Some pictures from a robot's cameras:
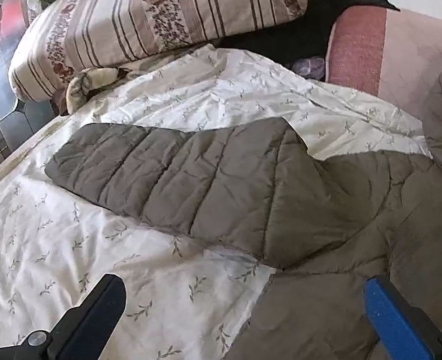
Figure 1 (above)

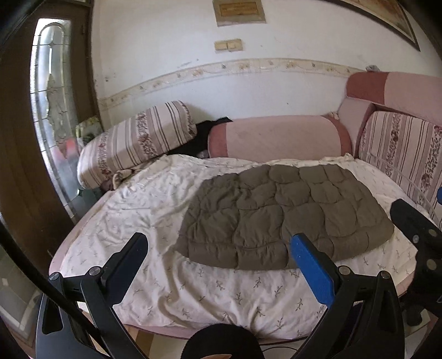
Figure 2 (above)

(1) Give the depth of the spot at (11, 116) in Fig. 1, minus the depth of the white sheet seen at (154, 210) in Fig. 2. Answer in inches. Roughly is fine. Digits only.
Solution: 7
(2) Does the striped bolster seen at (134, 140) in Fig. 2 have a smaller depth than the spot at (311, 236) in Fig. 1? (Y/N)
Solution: N
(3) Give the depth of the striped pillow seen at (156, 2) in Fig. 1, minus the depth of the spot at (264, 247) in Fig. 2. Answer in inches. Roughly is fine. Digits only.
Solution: 6
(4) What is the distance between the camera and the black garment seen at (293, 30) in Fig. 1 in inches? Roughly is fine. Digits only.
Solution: 21
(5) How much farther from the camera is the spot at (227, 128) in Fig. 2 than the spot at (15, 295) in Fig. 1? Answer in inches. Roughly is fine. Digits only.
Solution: 26
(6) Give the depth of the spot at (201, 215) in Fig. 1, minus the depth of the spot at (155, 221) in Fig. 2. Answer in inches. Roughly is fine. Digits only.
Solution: -10
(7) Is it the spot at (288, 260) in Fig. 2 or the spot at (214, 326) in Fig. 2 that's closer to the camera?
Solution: spot at (214, 326) in Fig. 2
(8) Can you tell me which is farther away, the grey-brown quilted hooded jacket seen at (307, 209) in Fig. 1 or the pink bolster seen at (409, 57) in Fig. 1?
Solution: pink bolster
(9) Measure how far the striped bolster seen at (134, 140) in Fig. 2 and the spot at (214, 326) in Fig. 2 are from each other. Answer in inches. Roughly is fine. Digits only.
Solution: 34
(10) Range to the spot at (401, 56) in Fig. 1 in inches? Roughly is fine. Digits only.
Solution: 15
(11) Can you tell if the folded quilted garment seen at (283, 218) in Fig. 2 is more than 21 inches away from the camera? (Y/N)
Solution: N
